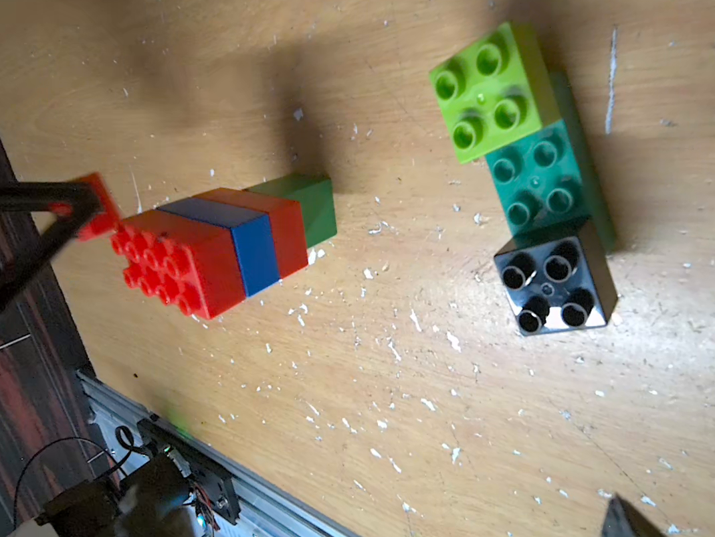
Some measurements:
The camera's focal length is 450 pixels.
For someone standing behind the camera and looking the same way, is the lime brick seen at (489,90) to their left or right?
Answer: Right
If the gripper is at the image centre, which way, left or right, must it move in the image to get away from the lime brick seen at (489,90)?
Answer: Left
